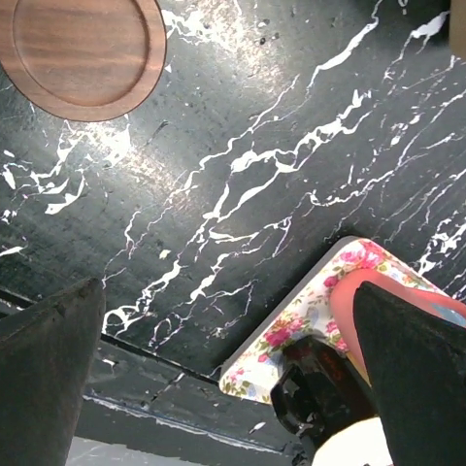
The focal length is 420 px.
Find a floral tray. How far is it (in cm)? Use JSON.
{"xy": [300, 319], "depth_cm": 42.6}
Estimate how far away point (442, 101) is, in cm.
33.5
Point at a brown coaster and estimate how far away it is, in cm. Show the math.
Pixel: (80, 48)
Opposite edges: (0, 60), (163, 60)
Span in the image = 163 - 0 = 163 px
Actual span ≈ 8.6 cm
Distance = focal length * actual span / span in the image = 420 * 8.6 / 163 = 22.2 cm
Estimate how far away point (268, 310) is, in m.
0.407
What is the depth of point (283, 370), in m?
0.433
